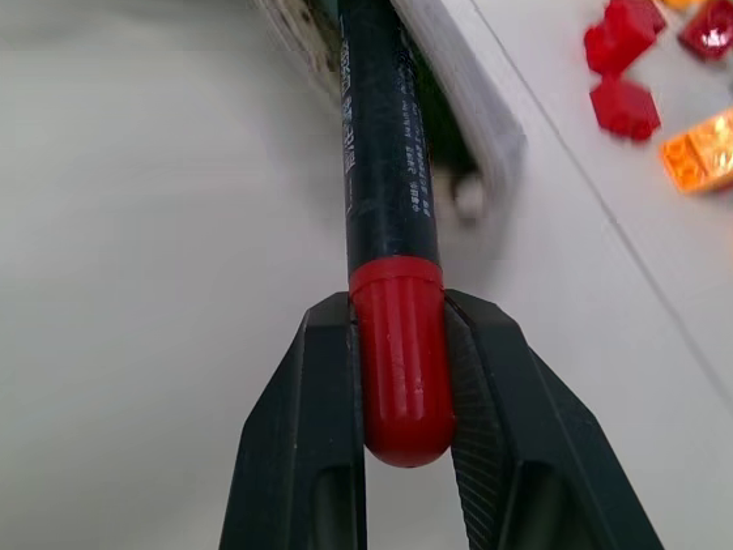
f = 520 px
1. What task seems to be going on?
Picking up or moving a marker
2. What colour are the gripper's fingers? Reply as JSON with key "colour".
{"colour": "black"}
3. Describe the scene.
A dark gripper holds a marker-like object with a black, printed barrel and a rounded red end above a white surface. Behind it is a blurry white-edged item with something green in it. Small red and orange blocks lie at the upper right.
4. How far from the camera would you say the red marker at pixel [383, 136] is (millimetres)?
111
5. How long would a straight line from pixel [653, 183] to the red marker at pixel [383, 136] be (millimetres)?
233
